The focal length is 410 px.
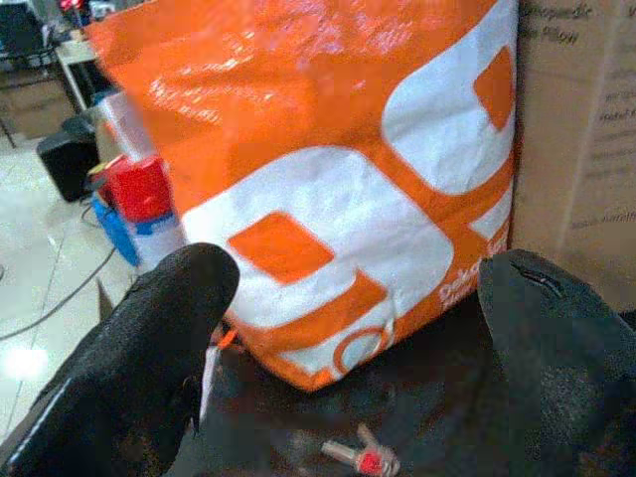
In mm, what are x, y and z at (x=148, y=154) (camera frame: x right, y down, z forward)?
(-125, -63, 296)

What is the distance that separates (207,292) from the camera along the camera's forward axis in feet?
0.289

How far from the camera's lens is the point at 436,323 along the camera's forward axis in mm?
415

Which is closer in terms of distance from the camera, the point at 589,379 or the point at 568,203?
the point at 589,379

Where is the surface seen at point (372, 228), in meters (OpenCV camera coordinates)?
(0.038, -0.009, 0.299)

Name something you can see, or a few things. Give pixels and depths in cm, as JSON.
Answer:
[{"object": "red-tagged key", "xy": [364, 460], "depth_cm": 32.0}]

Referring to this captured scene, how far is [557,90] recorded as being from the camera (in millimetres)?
295

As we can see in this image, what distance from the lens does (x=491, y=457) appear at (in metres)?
0.310

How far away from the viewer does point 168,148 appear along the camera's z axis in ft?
0.890

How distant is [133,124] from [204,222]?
0.083m

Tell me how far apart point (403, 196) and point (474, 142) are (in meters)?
0.067

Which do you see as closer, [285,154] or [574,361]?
[574,361]

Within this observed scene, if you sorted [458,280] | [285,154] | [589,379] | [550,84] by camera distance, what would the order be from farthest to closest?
[458,280]
[550,84]
[285,154]
[589,379]

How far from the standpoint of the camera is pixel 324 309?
0.323 m

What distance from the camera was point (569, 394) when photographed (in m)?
0.064

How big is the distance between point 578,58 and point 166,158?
0.944ft

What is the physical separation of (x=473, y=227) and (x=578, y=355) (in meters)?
0.302

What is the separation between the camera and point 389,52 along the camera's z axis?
242 millimetres
